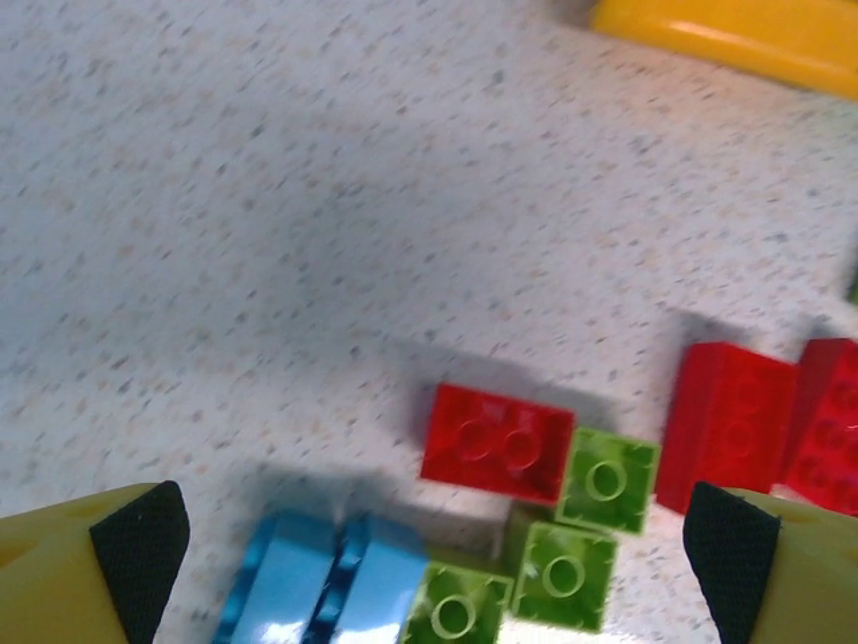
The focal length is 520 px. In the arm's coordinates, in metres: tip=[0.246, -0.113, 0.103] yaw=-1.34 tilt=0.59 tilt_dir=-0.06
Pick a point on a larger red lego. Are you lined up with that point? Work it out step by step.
Larger red lego: pixel (496, 443)
Where the gripper would land: (387, 440)
Error right in the picture ≈ 0.034 m
Error up in the picture ≈ 0.001 m
Picture right, in the arm's axes = (cos(yaw), sin(yaw)) = (cos(-1.34), sin(-1.34)) = (0.229, -0.973)
Picture up, in the arm's axes = (-sin(yaw), cos(yaw)) = (0.973, 0.229)
Move = error right × picture right + error up × picture up = 0.034 × (0.229, -0.973) + 0.001 × (0.973, 0.229) = (0.009, -0.033) m
Target = tip + move = (0.246, -0.113) + (0.009, -0.033) = (0.255, -0.146) m
Length of the move = √(0.009² + (-0.033)²) = 0.034 m
Lined up (within 0.02 m)? 0.034 ≥ 0.02, so no
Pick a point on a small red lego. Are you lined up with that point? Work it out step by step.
Small red lego: pixel (821, 456)
Where the gripper would land: (387, 440)
Error right in the picture ≈ 0.161 m
Error up in the picture ≈ -0.008 m
Picture right, in the arm's axes = (cos(yaw), sin(yaw)) = (cos(-1.34), sin(-1.34)) = (0.229, -0.973)
Picture up, in the arm's axes = (-sin(yaw), cos(yaw)) = (0.973, 0.229)
Move = error right × picture right + error up × picture up = 0.161 × (0.229, -0.973) + (-0.008) × (0.973, 0.229) = (0.029, -0.158) m
Target = tip + move = (0.246, -0.113) + (0.029, -0.158) = (0.275, -0.271) m
Length of the move = √(0.029² + (-0.158)²) = 0.161 m
Lined up (within 0.02 m)? 0.161 ≥ 0.02, so no
